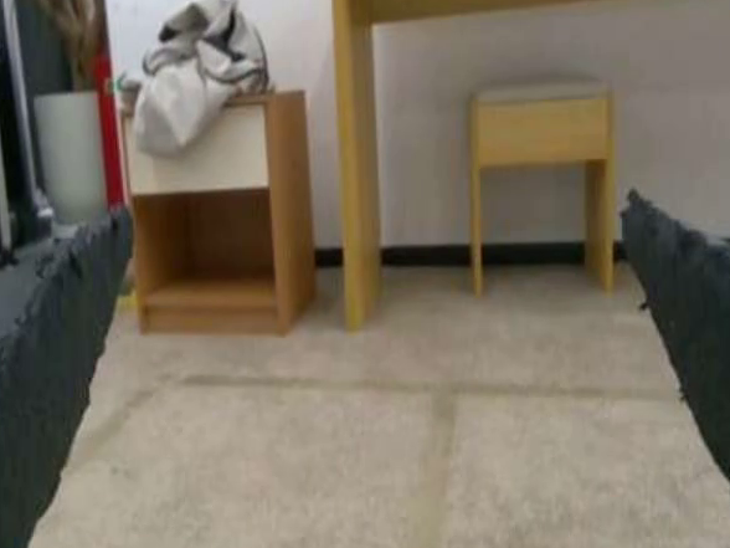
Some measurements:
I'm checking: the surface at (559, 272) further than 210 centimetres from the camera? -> no
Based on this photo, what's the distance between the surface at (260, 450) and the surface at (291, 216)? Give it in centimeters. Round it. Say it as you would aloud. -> fifty-nine centimetres
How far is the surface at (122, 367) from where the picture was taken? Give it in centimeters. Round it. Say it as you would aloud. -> one hundred thirty-three centimetres
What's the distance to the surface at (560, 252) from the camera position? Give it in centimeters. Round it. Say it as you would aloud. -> one hundred seventy-three centimetres
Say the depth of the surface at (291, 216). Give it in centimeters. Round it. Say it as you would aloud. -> one hundred fifty centimetres
